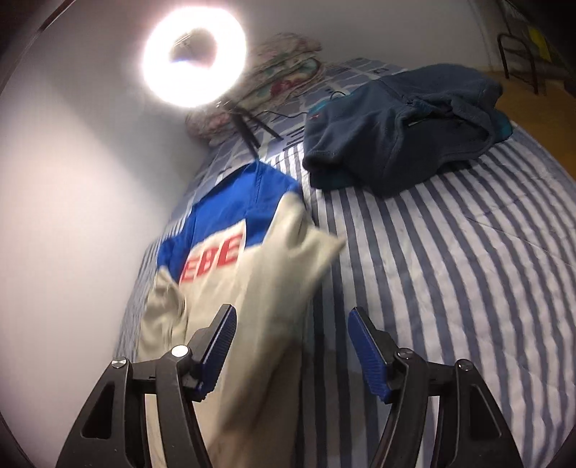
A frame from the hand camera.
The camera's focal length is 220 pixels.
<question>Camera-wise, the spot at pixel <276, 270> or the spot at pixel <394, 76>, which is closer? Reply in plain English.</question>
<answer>The spot at pixel <276, 270> is the nearer one.</answer>
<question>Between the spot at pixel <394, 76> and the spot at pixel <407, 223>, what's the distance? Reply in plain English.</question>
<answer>Around 26.6 cm.</answer>
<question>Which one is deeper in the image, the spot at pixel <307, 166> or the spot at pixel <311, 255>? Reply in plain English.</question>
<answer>That would be the spot at pixel <307, 166>.</answer>
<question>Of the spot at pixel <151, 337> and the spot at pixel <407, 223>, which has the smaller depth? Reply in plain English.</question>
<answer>It looks like the spot at pixel <407, 223> is nearer.</answer>
